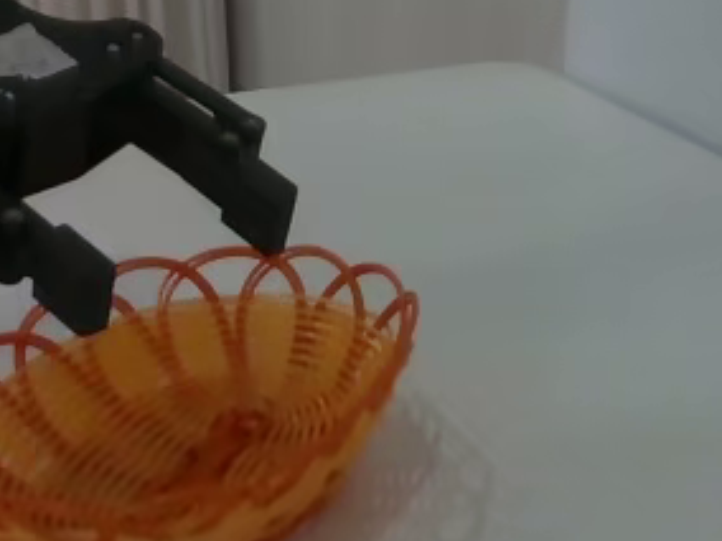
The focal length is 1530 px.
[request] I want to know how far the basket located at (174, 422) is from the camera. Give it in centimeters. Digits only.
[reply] 48.9
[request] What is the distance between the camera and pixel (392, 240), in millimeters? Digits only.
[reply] 658
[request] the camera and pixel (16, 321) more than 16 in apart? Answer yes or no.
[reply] Yes
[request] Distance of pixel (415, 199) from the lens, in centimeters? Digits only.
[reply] 70.4
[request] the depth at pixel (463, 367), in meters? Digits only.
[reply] 0.546
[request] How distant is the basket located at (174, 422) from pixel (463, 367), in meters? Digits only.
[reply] 0.113
